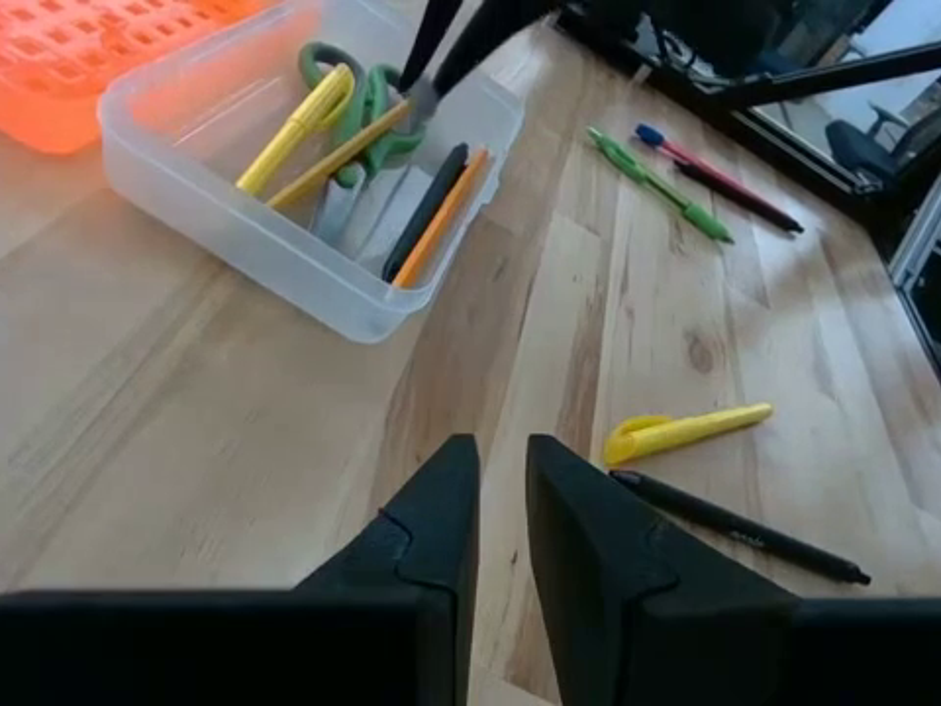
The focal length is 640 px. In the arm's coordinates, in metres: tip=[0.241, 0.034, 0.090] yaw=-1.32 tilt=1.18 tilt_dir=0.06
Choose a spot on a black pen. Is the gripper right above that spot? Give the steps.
Black pen: at (430, 197)
Going straight down, the gripper lands at: (334, 662)
Error right in the picture ≈ 0.012 m
Error up in the picture ≈ 0.216 m
Picture right, in the arm's axes = (cos(yaw), sin(yaw)) = (cos(-1.32), sin(-1.32)) = (0.248, -0.969)
Picture up, in the arm's axes = (-sin(yaw), cos(yaw)) = (0.969, 0.248)
Move = error right × picture right + error up × picture up = 0.012 × (0.248, -0.969) + 0.216 × (0.969, 0.248) = (0.212, 0.042) m
Target = tip + move = (0.241, 0.034) + (0.212, 0.042) = (0.453, 0.076) m
Length of the move = √(0.212² + 0.042²) = 0.216 m
Lined up (within 0.02 m)? 0.216 ≥ 0.02, so no
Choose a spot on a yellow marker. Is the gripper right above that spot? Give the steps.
Yellow marker: at (297, 120)
Going straight down, the gripper lands at: (334, 662)
Error right in the picture ≈ -0.059 m
Error up in the picture ≈ 0.216 m
Picture right, in the arm's axes = (cos(yaw), sin(yaw)) = (cos(-1.32), sin(-1.32)) = (0.248, -0.969)
Picture up, in the arm's axes = (-sin(yaw), cos(yaw)) = (0.969, 0.248)
Move = error right × picture right + error up × picture up = -0.059 × (0.248, -0.969) + 0.216 × (0.969, 0.248) = (0.195, 0.111) m
Target = tip + move = (0.241, 0.034) + (0.195, 0.111) = (0.436, 0.145) m
Length of the move = √(0.195² + 0.111²) = 0.224 m
Lined up (within 0.02 m)? 0.224 ≥ 0.02, so no
